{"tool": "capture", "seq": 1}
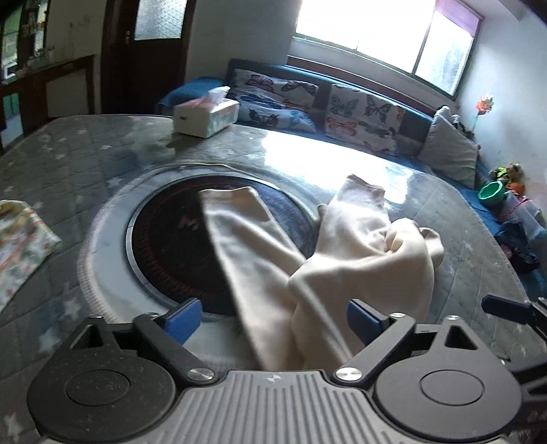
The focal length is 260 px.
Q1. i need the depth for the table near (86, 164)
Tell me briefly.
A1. Maybe 33.3 centimeters.

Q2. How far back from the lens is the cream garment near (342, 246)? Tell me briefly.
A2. Close to 28.2 centimeters.

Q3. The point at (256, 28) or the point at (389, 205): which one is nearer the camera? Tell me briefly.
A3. That would be the point at (389, 205).

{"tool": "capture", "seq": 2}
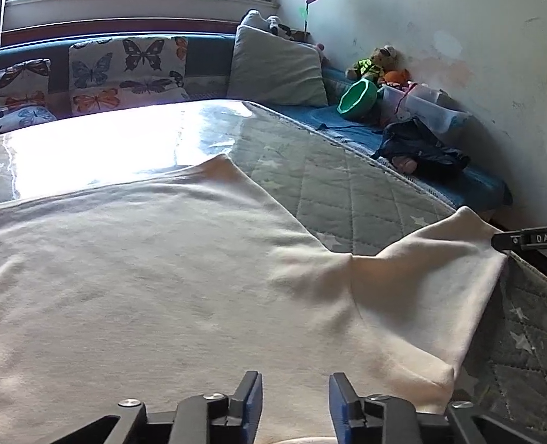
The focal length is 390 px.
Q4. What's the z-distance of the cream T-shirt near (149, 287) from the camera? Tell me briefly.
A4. Estimated at 23.4 centimeters.

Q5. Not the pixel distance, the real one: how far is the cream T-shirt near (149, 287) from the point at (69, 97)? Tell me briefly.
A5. That's roughly 176.7 centimeters.

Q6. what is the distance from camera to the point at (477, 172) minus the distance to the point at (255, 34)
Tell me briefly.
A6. -38.9 centimeters.

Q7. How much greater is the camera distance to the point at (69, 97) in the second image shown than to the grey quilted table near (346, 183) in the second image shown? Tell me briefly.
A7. It's 116.3 centimeters deeper.

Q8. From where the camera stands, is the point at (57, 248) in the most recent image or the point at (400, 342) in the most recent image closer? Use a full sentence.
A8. The point at (400, 342) in the most recent image is nearer the lens.

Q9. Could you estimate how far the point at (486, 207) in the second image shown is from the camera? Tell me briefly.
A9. Roughly 158.9 centimeters.

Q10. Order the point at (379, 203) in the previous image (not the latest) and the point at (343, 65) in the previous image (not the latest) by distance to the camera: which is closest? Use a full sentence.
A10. The point at (379, 203) in the previous image (not the latest) is in front.

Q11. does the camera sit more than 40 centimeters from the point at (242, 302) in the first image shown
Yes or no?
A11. No

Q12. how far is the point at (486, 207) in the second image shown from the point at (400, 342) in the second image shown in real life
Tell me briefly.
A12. 164.8 centimeters or so.

